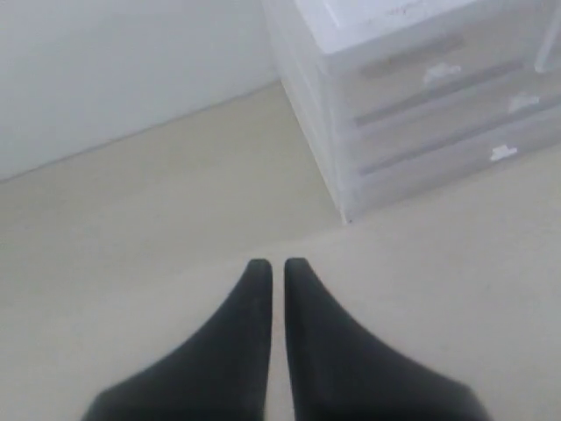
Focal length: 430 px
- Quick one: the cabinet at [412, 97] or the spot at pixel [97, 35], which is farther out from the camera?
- The spot at pixel [97, 35], I'd say.
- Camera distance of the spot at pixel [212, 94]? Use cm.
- It's 62.7 cm away.
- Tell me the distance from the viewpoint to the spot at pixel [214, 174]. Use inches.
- Its depth is about 23.0 in.
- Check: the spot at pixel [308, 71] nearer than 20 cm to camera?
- Nope.
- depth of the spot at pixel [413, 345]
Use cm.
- Roughly 41.4 cm.
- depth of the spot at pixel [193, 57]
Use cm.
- 57.0 cm.
